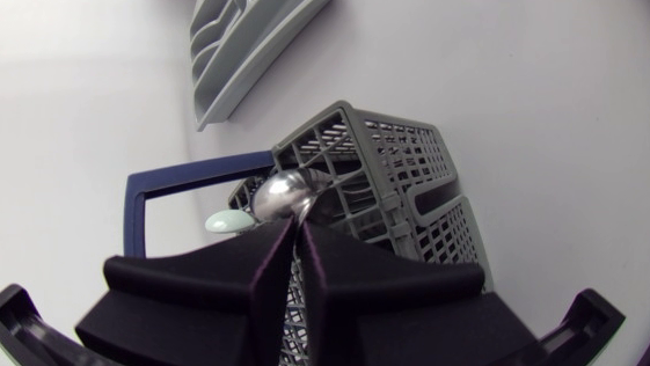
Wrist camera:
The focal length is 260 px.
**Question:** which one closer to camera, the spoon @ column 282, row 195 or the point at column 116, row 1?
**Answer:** The spoon @ column 282, row 195

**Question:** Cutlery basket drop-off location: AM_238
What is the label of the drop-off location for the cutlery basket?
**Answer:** AM_238

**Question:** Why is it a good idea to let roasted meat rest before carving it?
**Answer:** Resting helps the meat hold on to its juices when it is cut.

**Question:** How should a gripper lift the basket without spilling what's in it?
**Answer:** Grip it firmly and keep it upright while lifting it slowly.

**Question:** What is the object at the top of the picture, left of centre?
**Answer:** A grey slotted plastic rack

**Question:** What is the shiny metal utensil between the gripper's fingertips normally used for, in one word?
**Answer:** Eating

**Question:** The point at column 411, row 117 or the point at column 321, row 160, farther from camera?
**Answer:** The point at column 411, row 117

